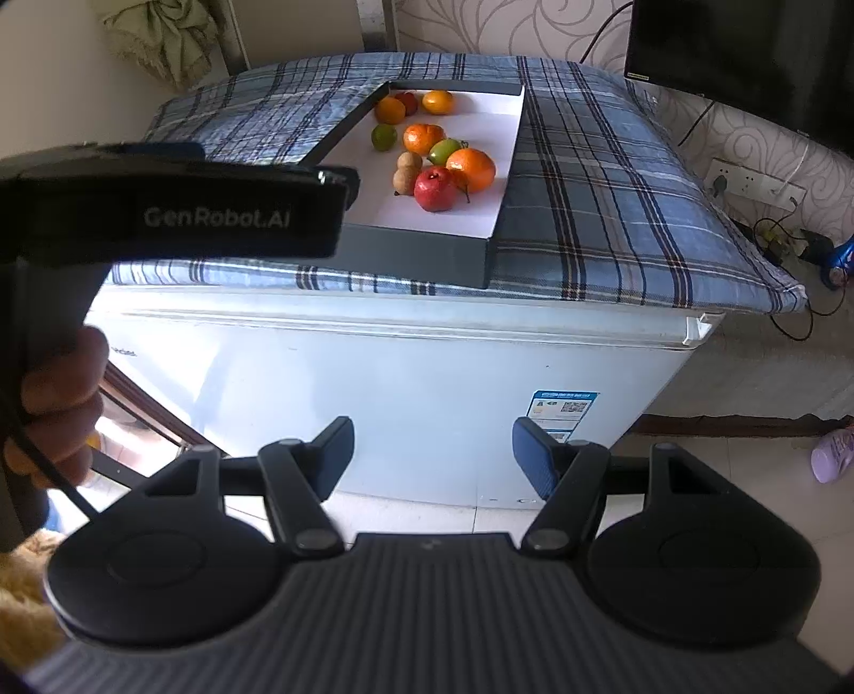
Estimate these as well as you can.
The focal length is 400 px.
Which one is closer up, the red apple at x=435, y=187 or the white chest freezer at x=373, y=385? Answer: The red apple
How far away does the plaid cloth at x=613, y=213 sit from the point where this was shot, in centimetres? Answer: 29.8 cm
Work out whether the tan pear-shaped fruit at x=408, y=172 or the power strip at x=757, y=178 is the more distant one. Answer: The power strip
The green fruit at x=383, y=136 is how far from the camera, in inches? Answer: 14.3 in
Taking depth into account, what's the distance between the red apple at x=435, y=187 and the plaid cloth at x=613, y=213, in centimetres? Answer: 15.0 cm
